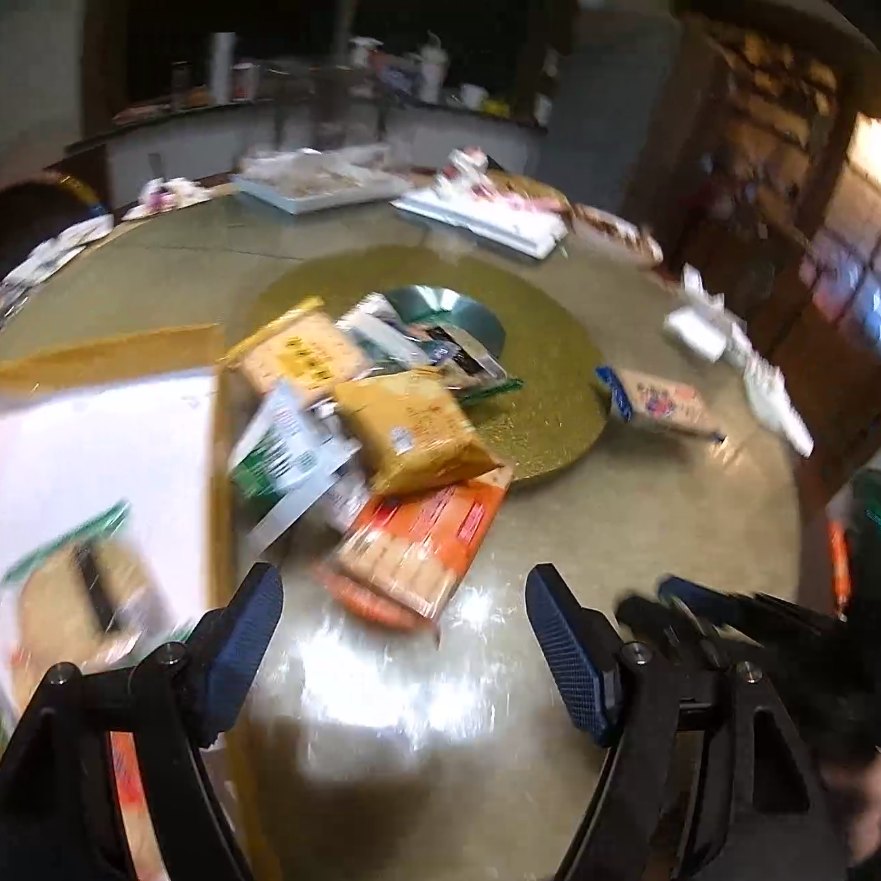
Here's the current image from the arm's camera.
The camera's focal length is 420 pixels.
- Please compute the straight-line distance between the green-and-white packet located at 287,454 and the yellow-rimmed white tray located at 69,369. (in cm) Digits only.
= 19.3
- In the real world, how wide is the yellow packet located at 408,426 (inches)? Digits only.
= 2.0
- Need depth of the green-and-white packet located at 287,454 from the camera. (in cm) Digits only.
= 19.7
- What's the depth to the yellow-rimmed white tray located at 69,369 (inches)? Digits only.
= 8.7
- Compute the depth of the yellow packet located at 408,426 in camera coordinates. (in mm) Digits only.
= 194
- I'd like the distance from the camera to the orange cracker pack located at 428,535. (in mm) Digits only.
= 193
